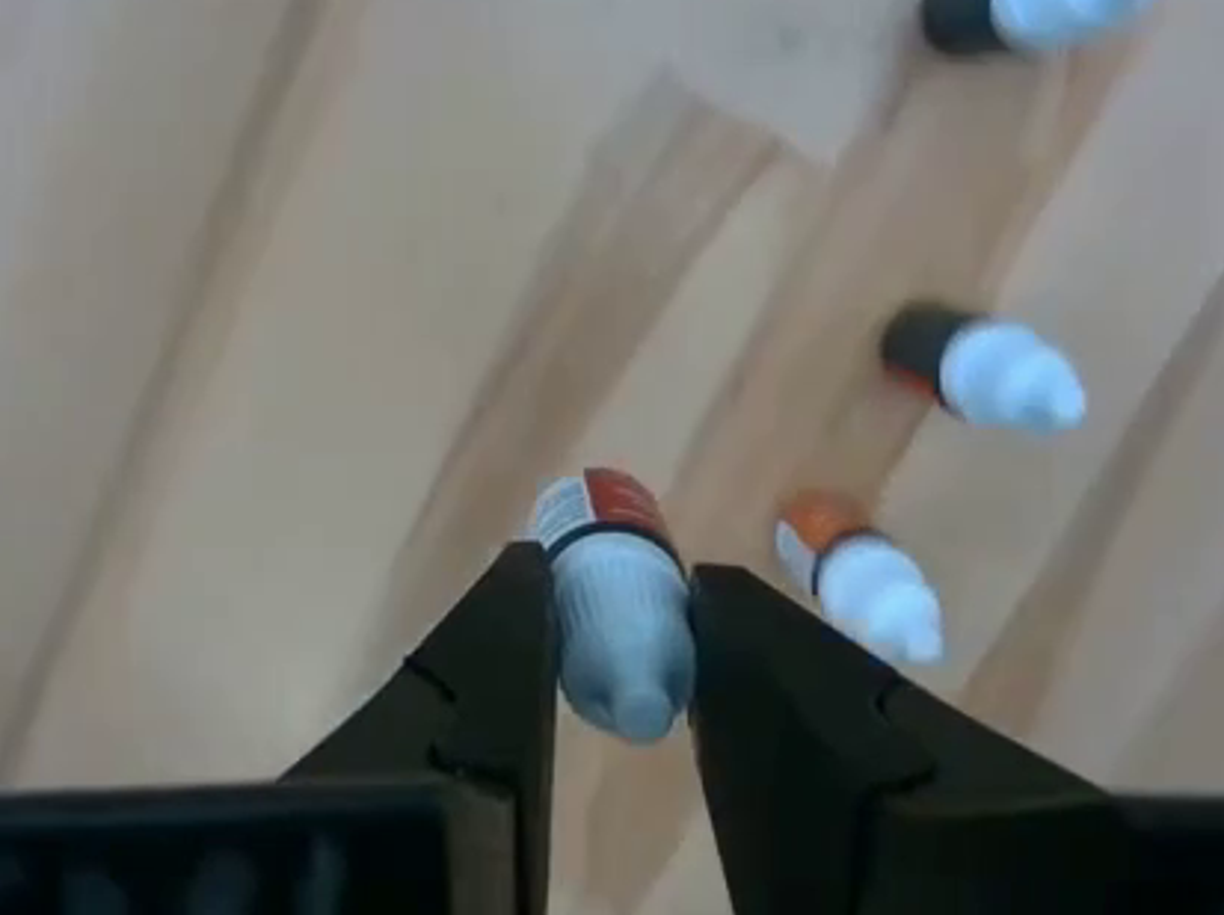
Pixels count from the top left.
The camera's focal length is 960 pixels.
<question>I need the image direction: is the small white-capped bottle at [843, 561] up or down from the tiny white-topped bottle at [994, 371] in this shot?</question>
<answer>down</answer>
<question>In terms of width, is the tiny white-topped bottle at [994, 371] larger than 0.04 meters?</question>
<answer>no</answer>
